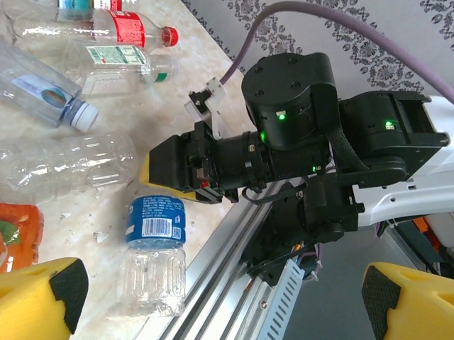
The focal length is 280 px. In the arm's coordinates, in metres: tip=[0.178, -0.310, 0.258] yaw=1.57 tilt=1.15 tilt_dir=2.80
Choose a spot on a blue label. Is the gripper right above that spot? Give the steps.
Blue label: at (157, 216)
Where the gripper would land: (68, 321)
Gap right in the picture ≈ 0.045 m
Gap up in the picture ≈ 0.096 m
Picture right, in the arm's axes = (cos(yaw), sin(yaw)) = (cos(1.57), sin(1.57)) = (0.001, 1.000)
Picture up, in the arm's axes = (-sin(yaw), cos(yaw)) = (-1.000, 0.001)
Move = gap right × picture right + gap up × picture up = 0.045 × (0.001, 1.000) + 0.096 × (-1.000, 0.001) = (-0.096, 0.045) m
Target = tip + move = (0.178, -0.310) + (-0.096, 0.045) = (0.082, -0.265) m
Length of the move = √((-0.096)² + 0.045²) = 0.106 m
Lined up (within 0.02 m)? 0.106 ≥ 0.02, so no
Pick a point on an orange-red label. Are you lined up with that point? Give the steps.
Orange-red label: at (128, 23)
Where the gripper would land: (68, 321)
Gap right in the picture ≈ -0.042 m, ignoring height (the point only appears right of the landing spot because of the viewpoint)
Gap up in the picture ≈ 0.358 m
Picture right, in the arm's axes = (cos(yaw), sin(yaw)) = (cos(1.57), sin(1.57)) = (0.001, 1.000)
Picture up, in the arm's axes = (-sin(yaw), cos(yaw)) = (-1.000, 0.001)
Move = gap right × picture right + gap up × picture up = -0.042 × (0.001, 1.000) + 0.358 × (-1.000, 0.001) = (-0.358, -0.042) m
Target = tip + move = (0.178, -0.310) + (-0.358, -0.042) = (-0.180, -0.352) m
Length of the move = √((-0.358)² + (-0.042)²) = 0.360 m
Lined up (within 0.02 m)? 0.360 ≥ 0.02, so no
